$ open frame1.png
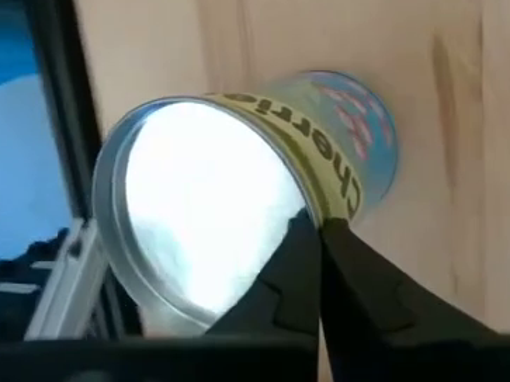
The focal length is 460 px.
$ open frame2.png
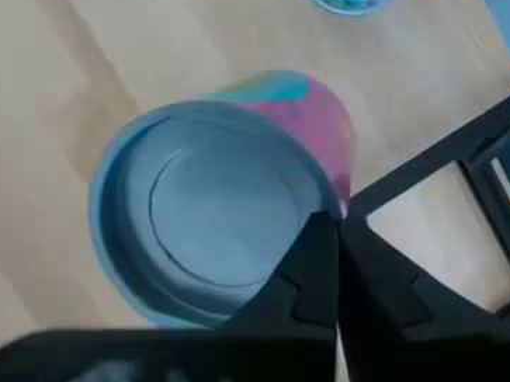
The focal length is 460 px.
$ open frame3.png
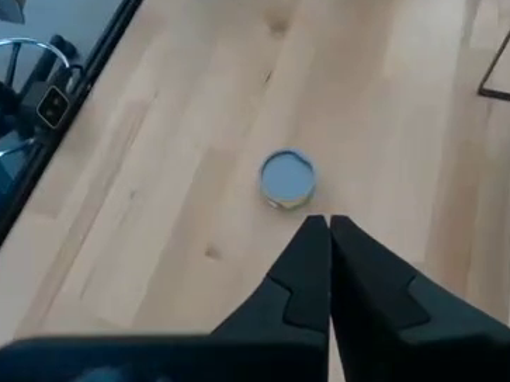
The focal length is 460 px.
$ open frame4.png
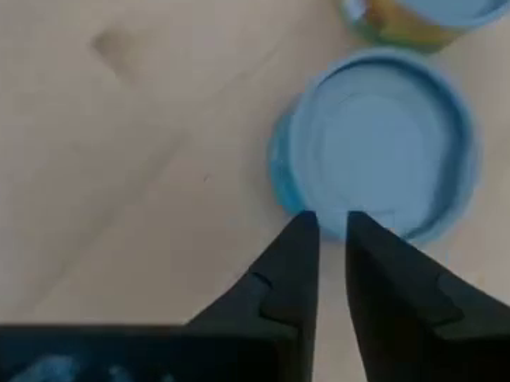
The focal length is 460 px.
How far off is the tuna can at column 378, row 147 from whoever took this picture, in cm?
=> 14.3 centimeters
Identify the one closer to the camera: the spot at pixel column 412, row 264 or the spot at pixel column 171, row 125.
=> The spot at pixel column 412, row 264
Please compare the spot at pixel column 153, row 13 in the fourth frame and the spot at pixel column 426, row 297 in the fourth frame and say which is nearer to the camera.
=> The spot at pixel column 426, row 297 in the fourth frame
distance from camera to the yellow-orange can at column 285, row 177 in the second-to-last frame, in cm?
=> 52.1 centimeters
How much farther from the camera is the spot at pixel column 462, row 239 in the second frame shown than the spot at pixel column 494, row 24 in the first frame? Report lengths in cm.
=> 25.7 centimeters
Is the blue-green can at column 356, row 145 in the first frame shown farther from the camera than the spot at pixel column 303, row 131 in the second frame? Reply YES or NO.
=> YES
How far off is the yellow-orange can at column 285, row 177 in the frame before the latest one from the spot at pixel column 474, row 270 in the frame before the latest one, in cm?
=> 22.9 centimeters
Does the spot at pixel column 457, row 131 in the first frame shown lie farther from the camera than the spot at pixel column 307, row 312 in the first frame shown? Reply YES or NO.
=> YES
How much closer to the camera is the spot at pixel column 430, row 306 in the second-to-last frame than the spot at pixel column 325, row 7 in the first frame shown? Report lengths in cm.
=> 11.9 centimeters
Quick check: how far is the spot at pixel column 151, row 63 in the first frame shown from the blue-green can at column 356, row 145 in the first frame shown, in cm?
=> 12.7 centimeters
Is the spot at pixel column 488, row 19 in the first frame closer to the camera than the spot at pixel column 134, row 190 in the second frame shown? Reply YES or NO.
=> NO
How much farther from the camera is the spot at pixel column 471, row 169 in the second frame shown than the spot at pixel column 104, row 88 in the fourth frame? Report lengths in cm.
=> 23.7 centimeters
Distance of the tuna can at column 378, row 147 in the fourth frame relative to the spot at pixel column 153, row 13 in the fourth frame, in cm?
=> 9.2 centimeters
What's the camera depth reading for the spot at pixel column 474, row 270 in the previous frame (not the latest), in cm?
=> 48.3 centimeters
